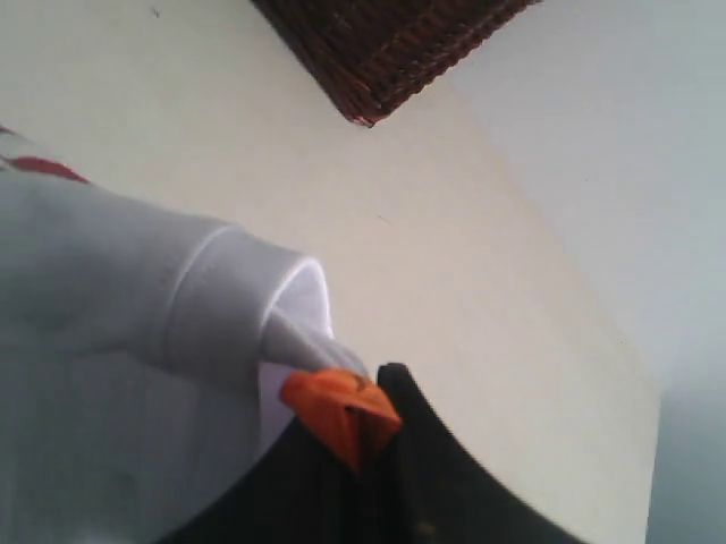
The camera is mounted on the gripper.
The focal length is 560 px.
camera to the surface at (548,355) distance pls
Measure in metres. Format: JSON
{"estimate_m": 0.651}
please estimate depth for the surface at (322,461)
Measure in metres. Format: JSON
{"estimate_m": 0.079}
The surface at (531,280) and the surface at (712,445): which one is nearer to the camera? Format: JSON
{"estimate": "surface at (531,280)"}
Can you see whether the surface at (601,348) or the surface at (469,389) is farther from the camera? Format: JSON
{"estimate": "surface at (601,348)"}
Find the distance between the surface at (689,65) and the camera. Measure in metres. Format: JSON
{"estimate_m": 0.606}
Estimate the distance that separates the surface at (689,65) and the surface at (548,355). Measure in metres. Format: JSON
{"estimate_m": 0.351}
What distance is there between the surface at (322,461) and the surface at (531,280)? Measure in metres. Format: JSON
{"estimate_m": 0.658}
